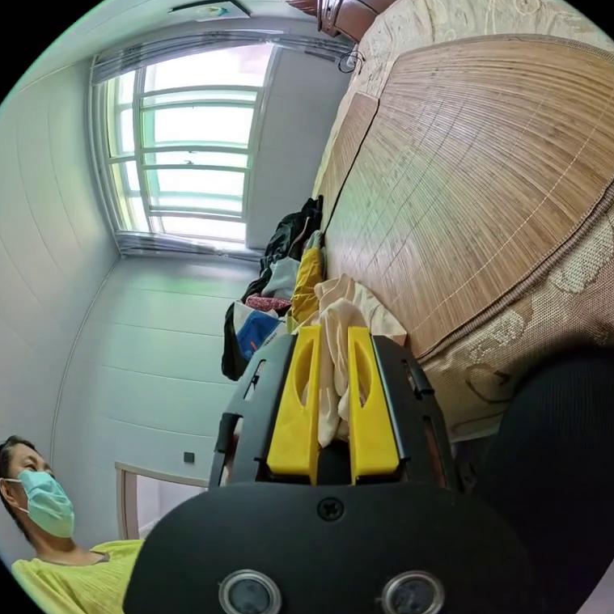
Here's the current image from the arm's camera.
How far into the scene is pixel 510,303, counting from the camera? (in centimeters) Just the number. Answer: 14
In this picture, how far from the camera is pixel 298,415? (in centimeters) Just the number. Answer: 7
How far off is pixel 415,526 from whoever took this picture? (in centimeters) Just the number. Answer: 3
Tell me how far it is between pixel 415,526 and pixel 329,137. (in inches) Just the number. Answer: 69
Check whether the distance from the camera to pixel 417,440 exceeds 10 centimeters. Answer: No.
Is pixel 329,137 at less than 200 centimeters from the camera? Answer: Yes.
